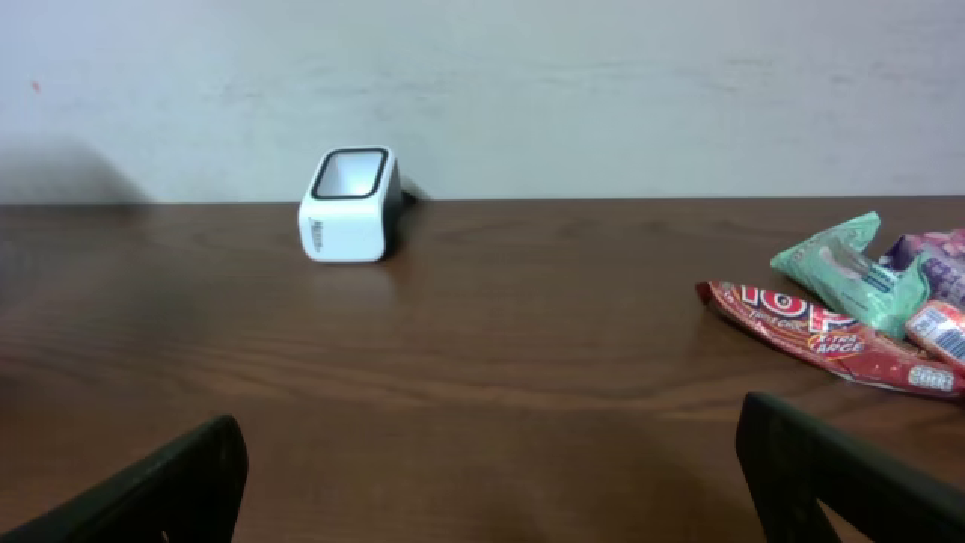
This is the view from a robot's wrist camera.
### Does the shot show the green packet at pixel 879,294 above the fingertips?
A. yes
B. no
A.

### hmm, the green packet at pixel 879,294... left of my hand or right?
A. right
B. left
A.

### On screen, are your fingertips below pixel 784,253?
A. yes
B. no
A.

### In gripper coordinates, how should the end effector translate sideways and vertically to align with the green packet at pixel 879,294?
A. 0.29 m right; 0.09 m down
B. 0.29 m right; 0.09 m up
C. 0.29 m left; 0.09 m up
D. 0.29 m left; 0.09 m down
A.

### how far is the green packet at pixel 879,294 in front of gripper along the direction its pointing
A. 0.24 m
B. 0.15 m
A.

